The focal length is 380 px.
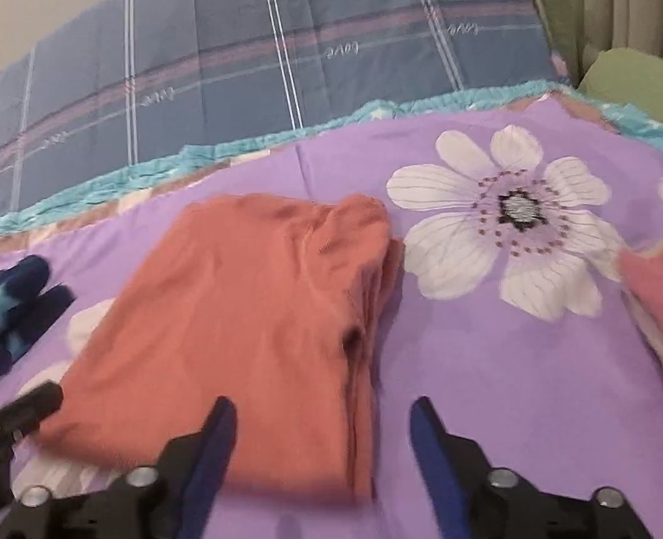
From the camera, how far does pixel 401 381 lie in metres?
0.194

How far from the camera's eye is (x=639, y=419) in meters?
0.144

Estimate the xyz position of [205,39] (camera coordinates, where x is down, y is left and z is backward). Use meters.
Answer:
(-0.467, 0.245, -0.638)

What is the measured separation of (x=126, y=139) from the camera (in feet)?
2.067

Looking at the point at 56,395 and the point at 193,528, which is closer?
the point at 193,528

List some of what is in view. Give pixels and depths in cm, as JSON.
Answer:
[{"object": "purple flowered bedspread", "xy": [539, 384], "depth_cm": 18.0}, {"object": "blue plaid quilt", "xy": [259, 54], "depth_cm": 65.2}]

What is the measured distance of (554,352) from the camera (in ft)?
0.659

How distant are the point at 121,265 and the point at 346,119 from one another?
455 millimetres

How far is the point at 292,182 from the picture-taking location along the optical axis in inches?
15.08

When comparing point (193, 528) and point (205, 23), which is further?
point (205, 23)

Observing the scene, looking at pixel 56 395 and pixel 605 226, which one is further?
pixel 605 226

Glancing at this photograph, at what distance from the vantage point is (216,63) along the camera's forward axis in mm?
644

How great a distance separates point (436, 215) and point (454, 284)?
0.076 metres

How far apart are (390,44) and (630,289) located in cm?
62.9

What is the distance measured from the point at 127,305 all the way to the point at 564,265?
13.21 inches

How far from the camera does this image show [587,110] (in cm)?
46.5

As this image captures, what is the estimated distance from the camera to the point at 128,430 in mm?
155

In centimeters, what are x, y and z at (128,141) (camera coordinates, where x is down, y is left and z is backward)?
(-25.3, 38.3, -63.0)
